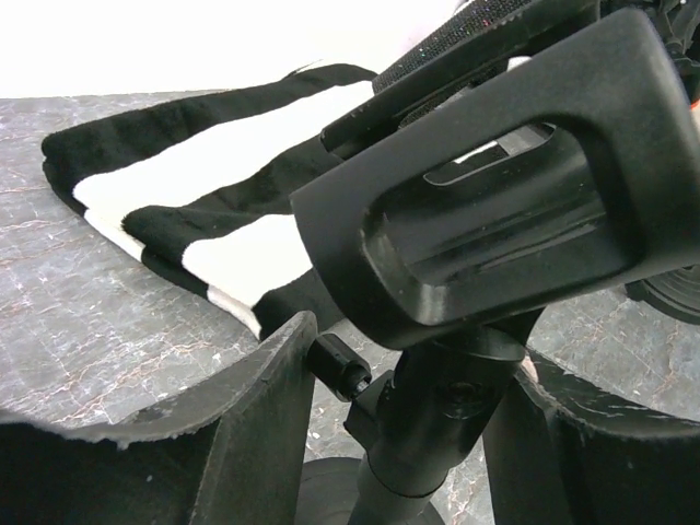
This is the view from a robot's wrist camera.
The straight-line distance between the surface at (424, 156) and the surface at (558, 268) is 32 millimetres.
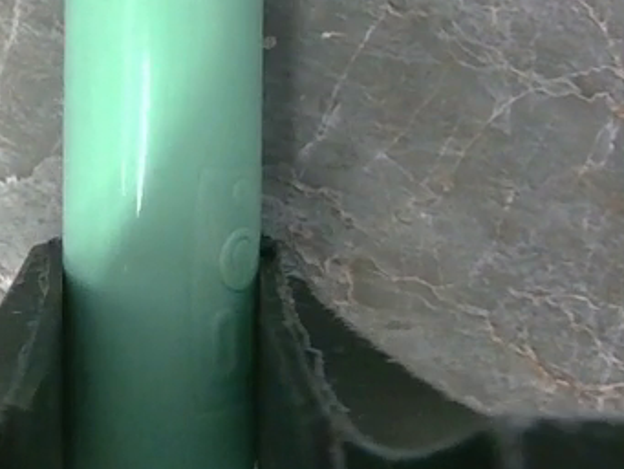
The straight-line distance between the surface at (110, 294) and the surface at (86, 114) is 27 millimetres.
